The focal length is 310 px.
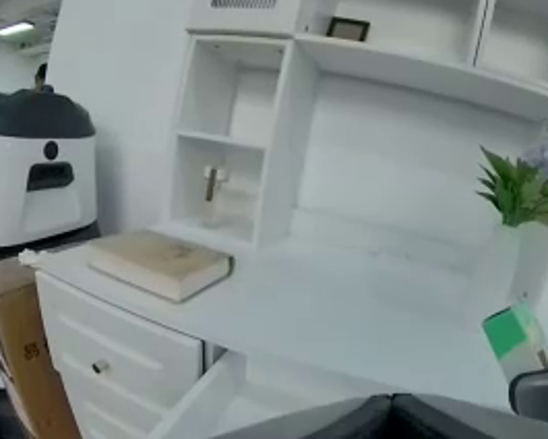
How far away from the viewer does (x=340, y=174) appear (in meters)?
0.933

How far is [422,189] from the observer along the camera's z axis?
0.839m

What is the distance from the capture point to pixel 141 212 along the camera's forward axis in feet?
4.159

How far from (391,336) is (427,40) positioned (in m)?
0.828

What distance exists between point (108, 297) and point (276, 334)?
0.279 meters

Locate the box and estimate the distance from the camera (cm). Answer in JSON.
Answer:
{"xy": [513, 338], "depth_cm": 11.6}

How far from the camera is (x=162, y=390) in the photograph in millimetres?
478

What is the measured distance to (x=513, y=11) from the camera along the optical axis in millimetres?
651

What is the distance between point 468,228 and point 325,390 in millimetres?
661

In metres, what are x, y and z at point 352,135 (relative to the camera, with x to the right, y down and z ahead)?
(0.223, -0.253, 0.902)

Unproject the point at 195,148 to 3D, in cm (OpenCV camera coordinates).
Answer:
(-22.1, -19.7, 90.4)

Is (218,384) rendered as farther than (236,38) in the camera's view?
No

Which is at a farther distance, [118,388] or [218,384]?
[118,388]

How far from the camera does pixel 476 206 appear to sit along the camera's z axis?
2.557 feet

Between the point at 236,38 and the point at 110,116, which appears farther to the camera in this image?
the point at 110,116

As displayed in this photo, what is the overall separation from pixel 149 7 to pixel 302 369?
4.449 feet

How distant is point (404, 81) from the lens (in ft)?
2.560

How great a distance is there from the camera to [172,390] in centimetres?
46.8
